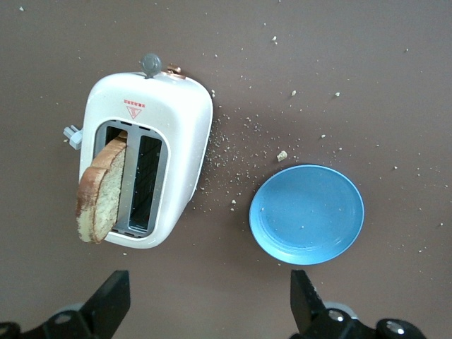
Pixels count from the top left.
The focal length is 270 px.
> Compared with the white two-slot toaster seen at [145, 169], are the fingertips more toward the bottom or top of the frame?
bottom
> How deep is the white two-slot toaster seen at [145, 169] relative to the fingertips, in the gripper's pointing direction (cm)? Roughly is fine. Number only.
20
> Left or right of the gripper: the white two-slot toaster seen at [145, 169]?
left
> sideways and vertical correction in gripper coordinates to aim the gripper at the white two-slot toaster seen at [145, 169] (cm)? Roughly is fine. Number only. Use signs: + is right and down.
-10, -5
